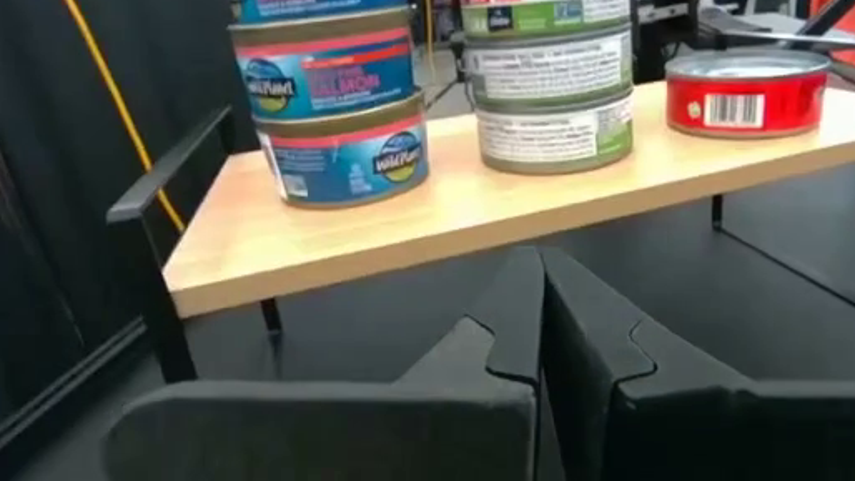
Operator: Quick check: the blue-sided tin @ (323, 65) wider than 30 millimetres?
1. Yes
2. No
Robot: 1
Operator: How long do you think the blue-sided tin @ (323, 65) is?
1. 43 millimetres
2. 76 millimetres
Robot: 2
Operator: need distance the green-labelled can @ (538, 140) to the blue-sided tin @ (323, 65)
1. 105 millimetres
2. 177 millimetres
Robot: 1
